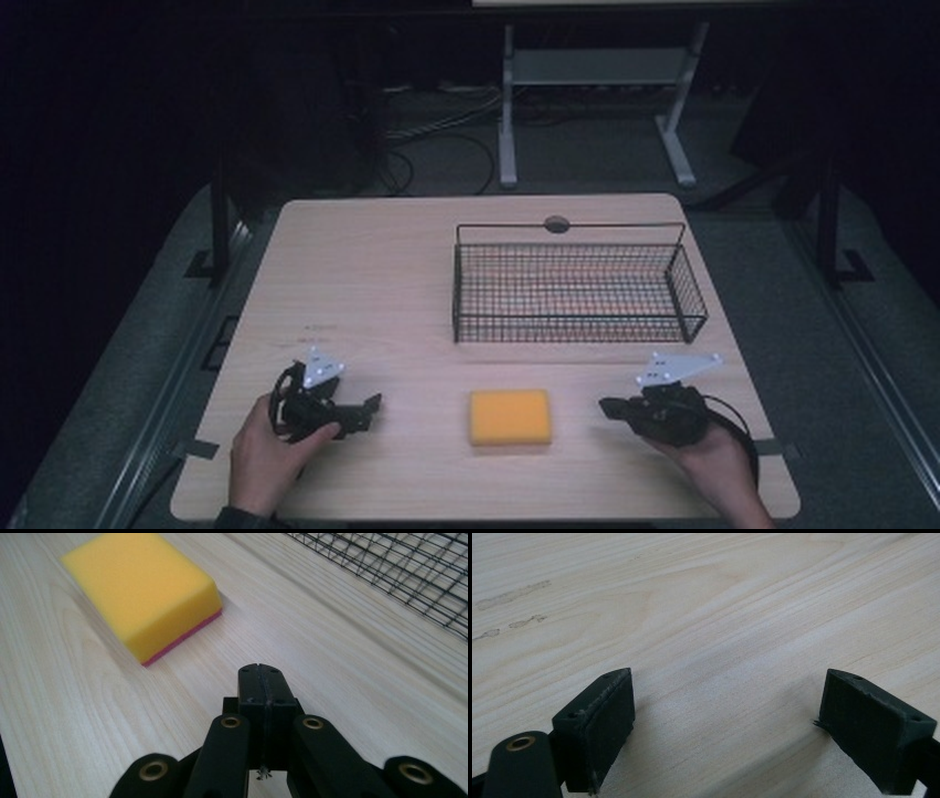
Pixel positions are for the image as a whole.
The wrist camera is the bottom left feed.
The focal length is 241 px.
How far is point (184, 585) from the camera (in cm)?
15.2
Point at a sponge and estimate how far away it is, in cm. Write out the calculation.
Location: (144, 585)
Opposite edges: (101, 613), (181, 554)
Apparent size = √((181 − 101)² + (613 − 554)²) = 99 px
Actual size ≈ 6.6 cm
Distance from the camera = focal length × actual size ÷ apparent size = 241 × 6.6 ÷ 99 = 16.1 cm
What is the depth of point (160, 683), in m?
0.15
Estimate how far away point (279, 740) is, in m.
0.08
